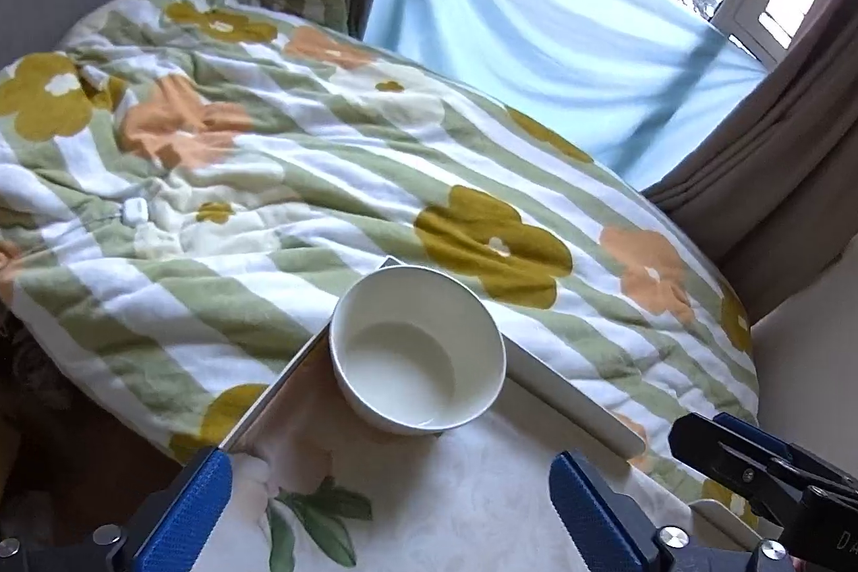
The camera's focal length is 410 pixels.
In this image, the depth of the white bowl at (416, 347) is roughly 11.7 inches.
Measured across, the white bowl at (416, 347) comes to 4.4 inches.
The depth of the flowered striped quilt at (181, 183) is 21.9 inches.
